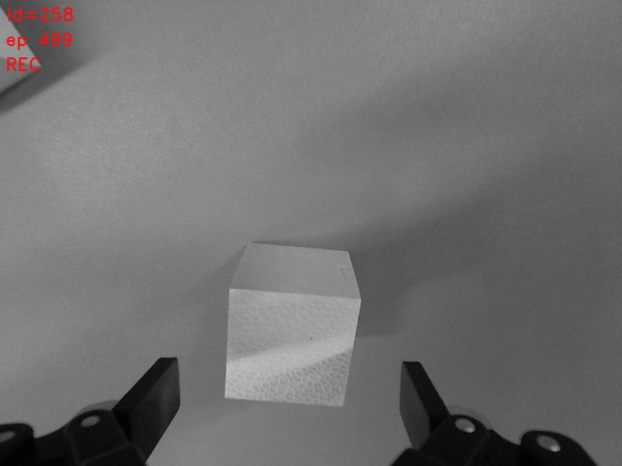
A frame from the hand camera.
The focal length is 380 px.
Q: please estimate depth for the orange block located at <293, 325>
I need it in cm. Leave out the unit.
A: 17.2
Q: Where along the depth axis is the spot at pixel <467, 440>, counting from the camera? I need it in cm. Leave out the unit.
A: 9.8
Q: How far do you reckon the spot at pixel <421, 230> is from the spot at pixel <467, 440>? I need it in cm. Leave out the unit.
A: 14.0
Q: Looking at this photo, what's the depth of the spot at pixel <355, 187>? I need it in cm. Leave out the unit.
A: 21.5
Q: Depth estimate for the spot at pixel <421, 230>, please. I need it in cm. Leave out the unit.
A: 22.3
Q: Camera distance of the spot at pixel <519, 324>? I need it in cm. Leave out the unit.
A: 24.3
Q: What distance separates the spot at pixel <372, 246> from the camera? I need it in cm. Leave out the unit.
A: 22.6
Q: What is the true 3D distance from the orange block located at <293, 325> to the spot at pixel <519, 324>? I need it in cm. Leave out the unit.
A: 16.0
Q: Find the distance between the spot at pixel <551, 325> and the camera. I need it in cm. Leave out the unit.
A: 24.3
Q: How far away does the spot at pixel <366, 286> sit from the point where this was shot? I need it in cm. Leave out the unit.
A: 23.3
